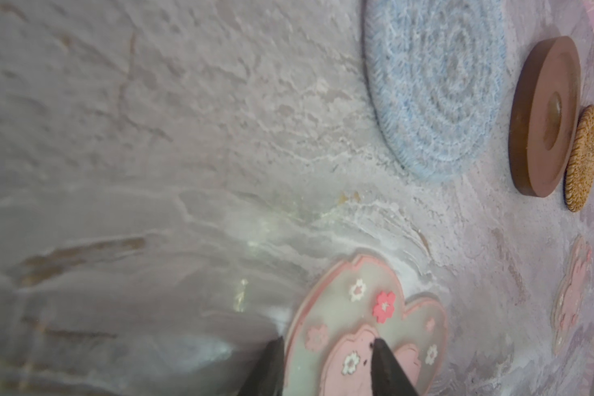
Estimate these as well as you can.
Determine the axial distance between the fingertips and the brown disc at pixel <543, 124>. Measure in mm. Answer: About 136 mm, forward only.
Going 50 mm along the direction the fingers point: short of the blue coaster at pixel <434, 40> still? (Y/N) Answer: Y
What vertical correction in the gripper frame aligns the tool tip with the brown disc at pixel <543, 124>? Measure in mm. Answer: Move 43 mm up.
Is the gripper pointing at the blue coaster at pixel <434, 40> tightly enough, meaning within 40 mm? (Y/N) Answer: N
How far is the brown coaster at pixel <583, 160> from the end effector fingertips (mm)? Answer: The gap is 349 mm.
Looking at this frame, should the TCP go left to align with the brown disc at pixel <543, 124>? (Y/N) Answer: N
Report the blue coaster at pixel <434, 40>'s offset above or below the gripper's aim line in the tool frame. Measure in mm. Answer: Move 91 mm up.
